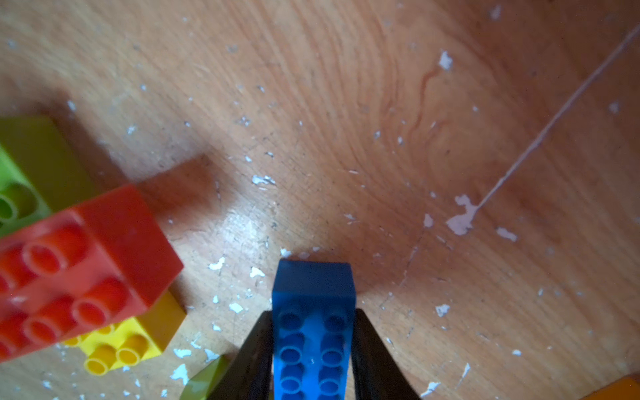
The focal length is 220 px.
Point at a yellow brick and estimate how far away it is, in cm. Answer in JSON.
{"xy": [132, 339], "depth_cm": 9.2}
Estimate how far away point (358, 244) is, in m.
0.098
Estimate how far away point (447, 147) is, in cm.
8.4
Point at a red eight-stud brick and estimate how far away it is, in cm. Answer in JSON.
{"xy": [87, 264], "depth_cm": 5.8}
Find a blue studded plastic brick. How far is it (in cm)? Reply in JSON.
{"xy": [314, 290], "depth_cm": 8.5}
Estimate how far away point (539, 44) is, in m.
0.073
